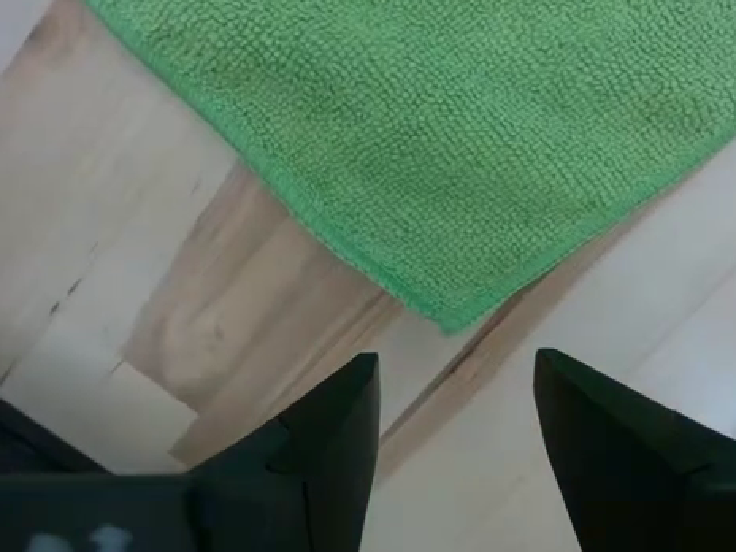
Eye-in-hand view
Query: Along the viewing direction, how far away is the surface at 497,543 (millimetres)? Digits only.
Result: 155
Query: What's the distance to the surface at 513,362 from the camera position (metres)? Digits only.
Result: 0.14
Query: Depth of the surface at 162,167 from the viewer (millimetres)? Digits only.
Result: 135
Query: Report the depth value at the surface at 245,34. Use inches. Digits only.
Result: 5
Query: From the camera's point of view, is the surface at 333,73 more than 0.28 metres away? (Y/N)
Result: N
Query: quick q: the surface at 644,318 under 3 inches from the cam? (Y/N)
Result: N
